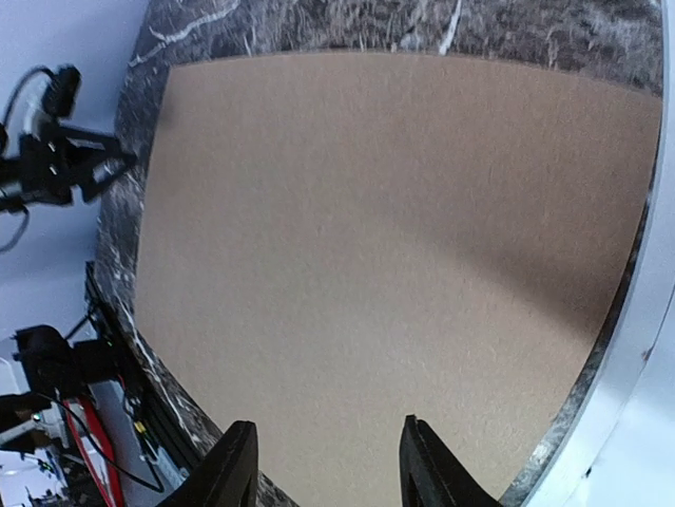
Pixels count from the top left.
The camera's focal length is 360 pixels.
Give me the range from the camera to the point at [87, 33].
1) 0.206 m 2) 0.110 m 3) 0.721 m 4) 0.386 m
4
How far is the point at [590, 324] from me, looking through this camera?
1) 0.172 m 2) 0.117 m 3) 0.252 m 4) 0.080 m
2
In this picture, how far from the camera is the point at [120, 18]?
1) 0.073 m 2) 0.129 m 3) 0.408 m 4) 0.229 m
3
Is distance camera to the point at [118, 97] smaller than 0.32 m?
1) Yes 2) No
2
